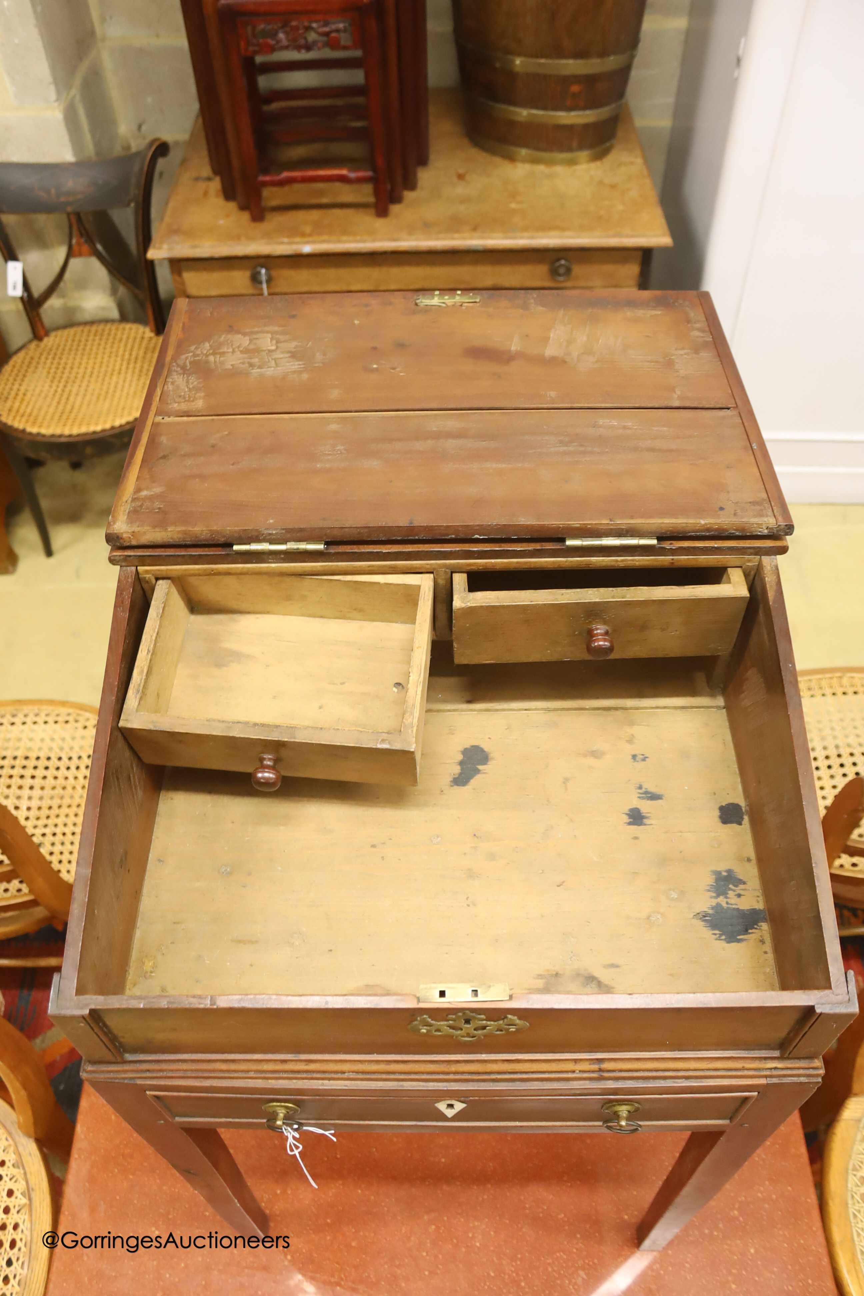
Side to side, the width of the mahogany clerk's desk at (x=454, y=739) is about 63.9 centimetres.
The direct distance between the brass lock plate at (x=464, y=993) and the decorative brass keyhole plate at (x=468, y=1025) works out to 4.1 centimetres.
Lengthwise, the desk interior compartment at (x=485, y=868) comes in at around 65.5 centimetres.
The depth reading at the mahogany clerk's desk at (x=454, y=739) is 115.5 centimetres.
